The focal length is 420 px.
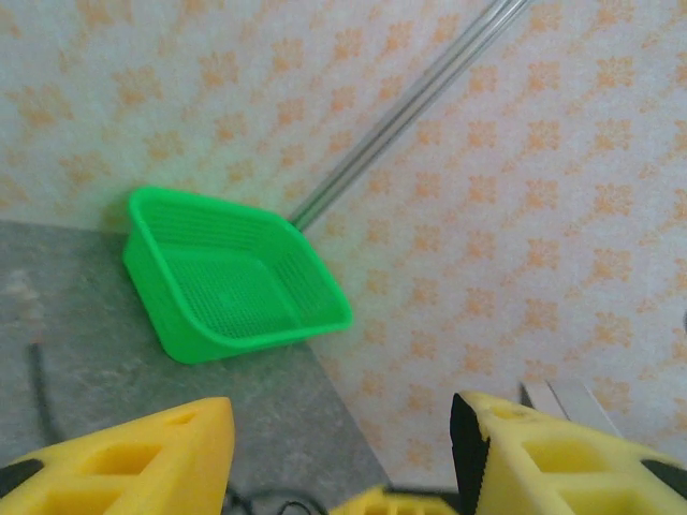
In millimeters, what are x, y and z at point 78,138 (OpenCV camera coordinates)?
(-293, -135, 472)

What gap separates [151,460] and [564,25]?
0.798 metres

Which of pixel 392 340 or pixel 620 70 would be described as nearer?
pixel 620 70

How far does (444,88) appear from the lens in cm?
73.0

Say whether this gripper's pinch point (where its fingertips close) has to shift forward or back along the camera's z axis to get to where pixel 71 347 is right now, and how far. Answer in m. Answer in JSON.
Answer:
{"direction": "forward", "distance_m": 0.354}

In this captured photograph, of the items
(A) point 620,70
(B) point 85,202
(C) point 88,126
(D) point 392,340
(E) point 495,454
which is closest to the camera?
(E) point 495,454

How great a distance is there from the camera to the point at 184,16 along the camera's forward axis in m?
0.433

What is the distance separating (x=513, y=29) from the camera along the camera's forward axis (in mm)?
684

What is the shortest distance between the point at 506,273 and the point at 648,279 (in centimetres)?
18.9

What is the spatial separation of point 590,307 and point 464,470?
63.5cm

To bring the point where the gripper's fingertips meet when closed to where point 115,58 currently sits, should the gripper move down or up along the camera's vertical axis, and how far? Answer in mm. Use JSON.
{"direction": "up", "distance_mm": 240}

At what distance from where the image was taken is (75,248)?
21.32 inches

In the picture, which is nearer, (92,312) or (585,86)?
(92,312)

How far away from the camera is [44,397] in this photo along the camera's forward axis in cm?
39.6

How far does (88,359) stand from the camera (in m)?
0.452

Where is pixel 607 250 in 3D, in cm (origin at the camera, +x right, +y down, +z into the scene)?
(39.1, -1.2, 60.9)

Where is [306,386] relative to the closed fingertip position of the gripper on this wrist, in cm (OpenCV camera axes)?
(-5.3, 17.4, 59.4)

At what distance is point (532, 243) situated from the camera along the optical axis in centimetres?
65.9

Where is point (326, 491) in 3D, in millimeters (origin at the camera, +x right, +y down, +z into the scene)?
(-15, 315, 566)

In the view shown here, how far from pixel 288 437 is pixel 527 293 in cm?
42.1

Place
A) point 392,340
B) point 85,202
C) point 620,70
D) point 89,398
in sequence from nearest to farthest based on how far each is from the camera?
point 89,398 < point 85,202 < point 620,70 < point 392,340

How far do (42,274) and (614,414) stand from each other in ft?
2.531

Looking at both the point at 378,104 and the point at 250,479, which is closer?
the point at 250,479

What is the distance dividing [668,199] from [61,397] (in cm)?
77.3

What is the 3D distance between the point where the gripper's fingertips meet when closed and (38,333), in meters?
0.461

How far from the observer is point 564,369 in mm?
629

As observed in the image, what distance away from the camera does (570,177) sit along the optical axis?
0.636 metres
